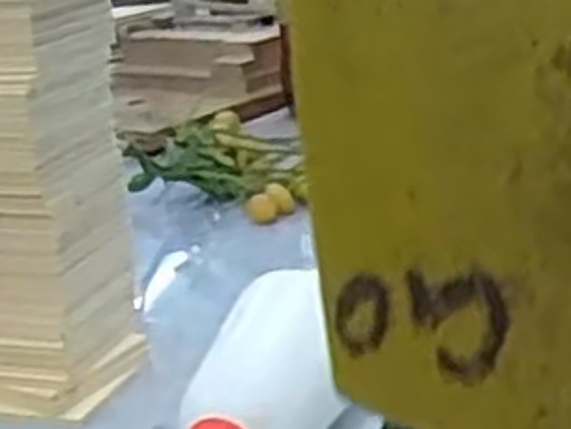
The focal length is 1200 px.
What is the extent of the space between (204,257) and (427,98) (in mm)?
606

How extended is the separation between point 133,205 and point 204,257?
0.414ft

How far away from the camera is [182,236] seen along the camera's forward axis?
80.6 centimetres

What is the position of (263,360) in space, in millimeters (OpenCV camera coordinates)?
(-9, 59, 486)

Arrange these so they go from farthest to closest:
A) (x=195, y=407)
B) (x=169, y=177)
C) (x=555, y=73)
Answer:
(x=169, y=177)
(x=195, y=407)
(x=555, y=73)

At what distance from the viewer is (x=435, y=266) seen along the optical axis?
0.535 ft

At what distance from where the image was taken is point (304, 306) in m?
0.52

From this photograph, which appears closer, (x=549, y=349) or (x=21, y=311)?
(x=549, y=349)

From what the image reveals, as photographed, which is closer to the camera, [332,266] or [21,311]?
[332,266]

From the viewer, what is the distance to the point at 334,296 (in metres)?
0.18

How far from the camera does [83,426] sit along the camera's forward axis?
547mm

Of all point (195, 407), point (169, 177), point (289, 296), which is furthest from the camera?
point (169, 177)

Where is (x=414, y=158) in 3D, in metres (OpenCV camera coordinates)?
(0.017, -0.007, 0.160)

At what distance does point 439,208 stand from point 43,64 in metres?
0.39

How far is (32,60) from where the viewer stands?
51.3 cm

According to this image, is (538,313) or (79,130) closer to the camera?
(538,313)

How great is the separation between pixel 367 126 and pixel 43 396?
0.42 metres

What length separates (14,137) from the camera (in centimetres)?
51.5

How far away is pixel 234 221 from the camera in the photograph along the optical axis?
820 millimetres

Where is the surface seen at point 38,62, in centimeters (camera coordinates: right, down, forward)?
(-10.8, -6.7, 51.7)

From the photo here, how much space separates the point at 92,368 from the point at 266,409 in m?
0.14

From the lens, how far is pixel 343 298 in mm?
176

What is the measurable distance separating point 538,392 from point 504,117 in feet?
0.13
